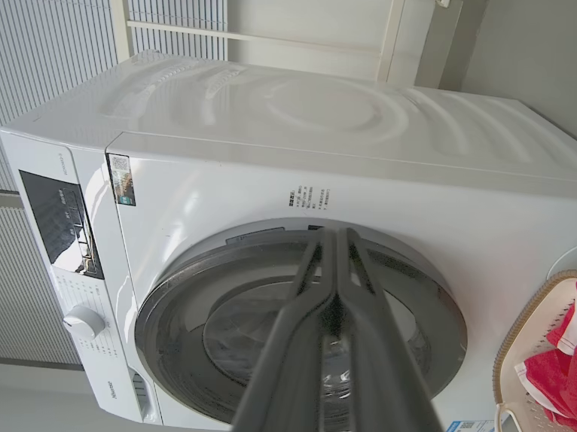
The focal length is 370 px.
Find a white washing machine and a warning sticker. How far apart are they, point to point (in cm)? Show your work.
White washing machine: at (189, 165), depth ~ 43.8 cm
Warning sticker: at (122, 180), depth ~ 44.5 cm
Difference across the image ~ 8.6 cm
Depth difference = 44.5 - 43.8 = 0.7 cm
Straight-line distance = sqrt(difference across the image**2 + depth difference**2) = sqrt(8.6**2 + 0.7**2) = 8.6 cm
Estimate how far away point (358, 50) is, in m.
1.338
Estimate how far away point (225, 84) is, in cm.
67.3
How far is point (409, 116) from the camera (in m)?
0.647
